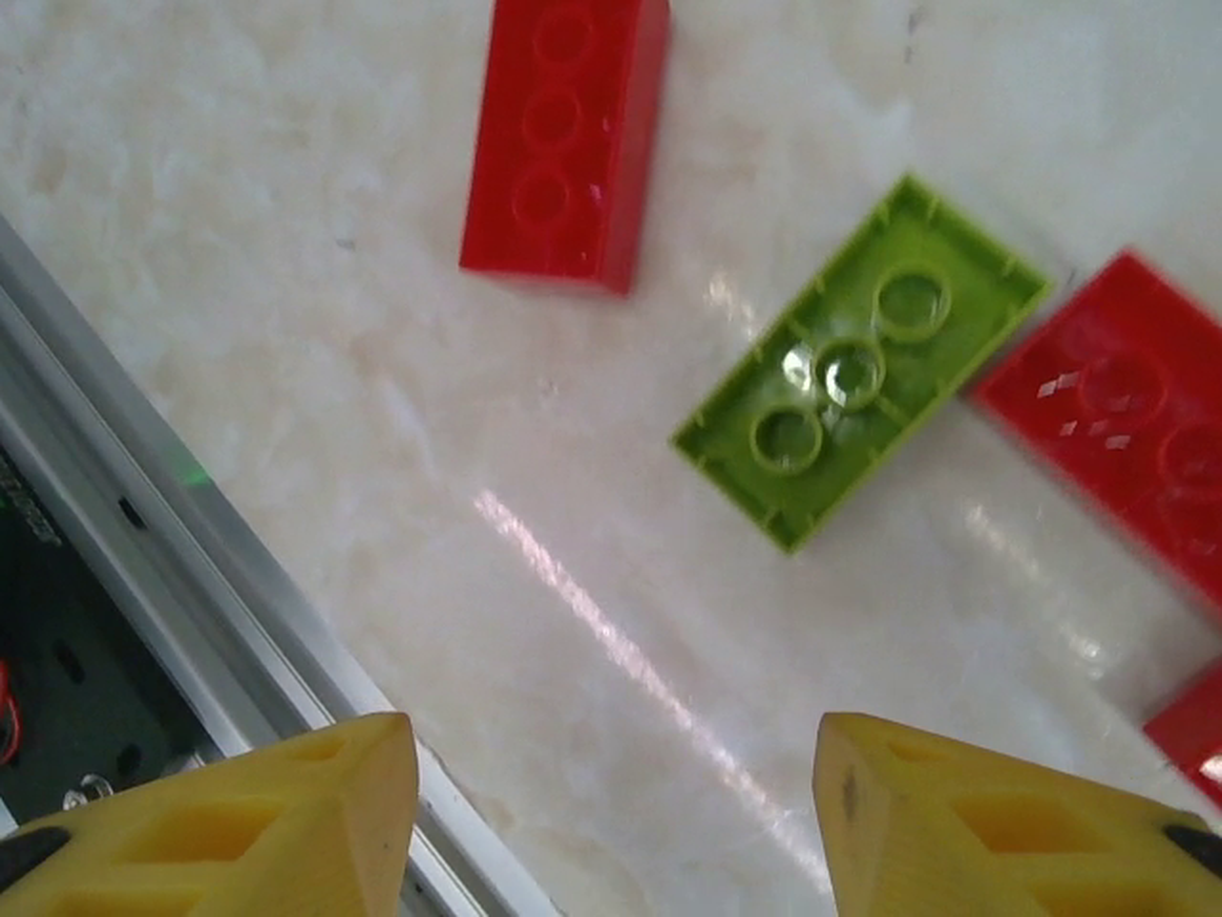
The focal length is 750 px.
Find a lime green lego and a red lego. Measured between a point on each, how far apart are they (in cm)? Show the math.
Lime green lego: at (919, 297), depth: about 13.3 cm
Red lego: at (575, 67), depth: about 14.8 cm
Difference in the image plane: about 7.9 cm
Depth difference = 14.8 - 13.3 = 1.5 cm
Total distance = sqrt(difference in the image plane^2 + depth difference^2) = sqrt(7.9^2 + 1.5^2) = 8.0 cm
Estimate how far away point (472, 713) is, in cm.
18.6
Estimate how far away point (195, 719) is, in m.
0.216
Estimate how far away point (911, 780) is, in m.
0.072
